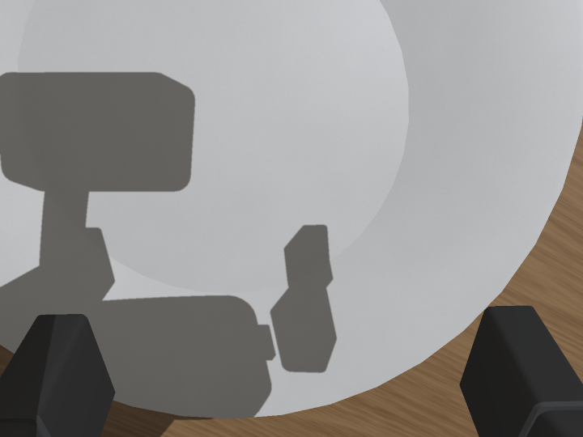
Depth reading at the plate @ column 275, row 184? About 16.5 centimeters.
Depth reading at pixel column 346, row 341? About 17.9 centimeters.
Depth reading at pixel column 415, row 238? About 16.7 centimeters.
Depth reading at pixel column 274, row 400? About 18.4 centimeters.
